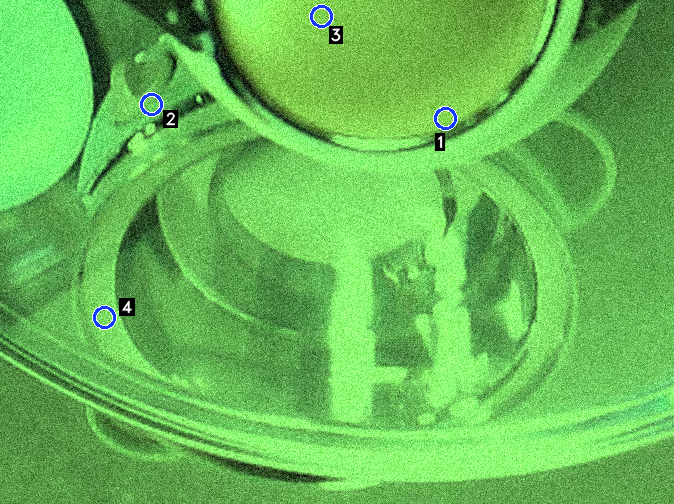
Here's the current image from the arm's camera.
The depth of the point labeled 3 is 105 mm.
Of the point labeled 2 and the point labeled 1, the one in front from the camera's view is the point labeled 1.
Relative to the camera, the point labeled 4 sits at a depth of 454 mm.
